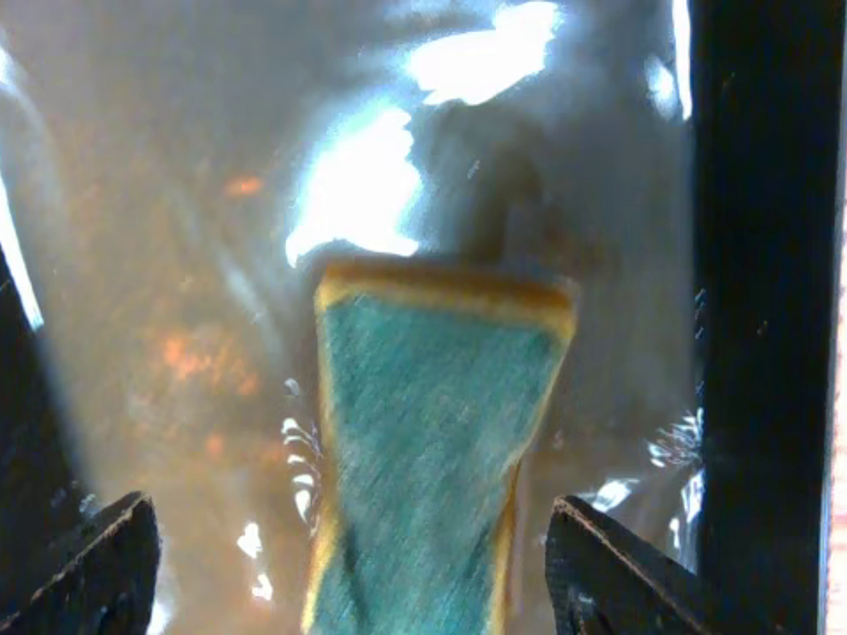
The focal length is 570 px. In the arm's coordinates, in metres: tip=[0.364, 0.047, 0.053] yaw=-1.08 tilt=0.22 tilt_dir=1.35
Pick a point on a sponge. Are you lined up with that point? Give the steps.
Sponge: pixel (450, 411)
Going straight down, the gripper lands at: (386, 387)
Error right in the picture ≈ 0.017 m
Error up in the picture ≈ 0.002 m
Picture right, in the arm's axes = (cos(yaw), sin(yaw)) = (cos(-1.08), sin(-1.08)) = (0.471, -0.882)
Picture up, in the arm's axes = (-sin(yaw), cos(yaw)) = (0.882, 0.471)
Move = error right × picture right + error up × picture up = 0.017 × (0.471, -0.882) + 0.002 × (0.882, 0.471) = (0.010, -0.014) m
Target = tip + move = (0.364, 0.047) + (0.010, -0.014) = (0.374, 0.033) m
Distance to move = √(0.010² + (-0.014)²) = 0.017 m
Lined up (within 0.02 m)? 0.017 < 0.02, so yes
